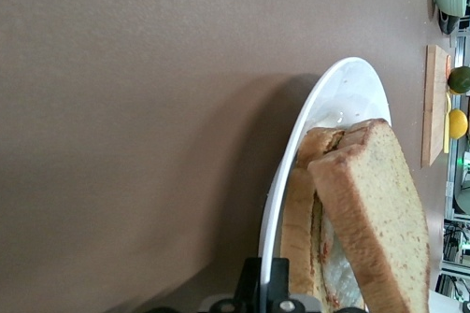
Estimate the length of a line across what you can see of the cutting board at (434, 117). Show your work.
Real span ≈ 24.3 cm
Edges: (432, 164), (438, 45)
Span in the image = √((438 − 432)² + (164 − 45)²) = 119 px
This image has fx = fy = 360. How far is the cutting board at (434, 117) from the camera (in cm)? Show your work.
Distance from the camera = focal length × real span ÷ span in the image = 360 × 24.3 ÷ 119 = 73.5 cm
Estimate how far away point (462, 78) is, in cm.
91.4
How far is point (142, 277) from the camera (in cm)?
12.5
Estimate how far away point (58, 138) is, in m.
0.10
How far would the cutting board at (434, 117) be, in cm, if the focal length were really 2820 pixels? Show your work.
Distance from the camera = focal length × real span ÷ span in the image = 2820 × 24.3 ÷ 119 = 575.8 cm
